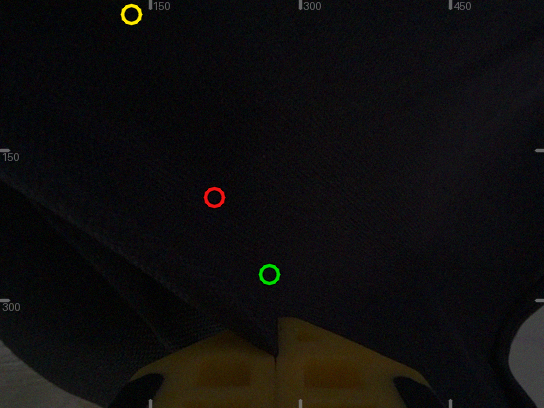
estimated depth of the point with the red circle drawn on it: 11 centimeters.
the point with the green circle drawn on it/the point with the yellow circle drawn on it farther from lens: The point with the green circle drawn on it.
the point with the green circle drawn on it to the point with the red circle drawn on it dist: 3 centimeters.
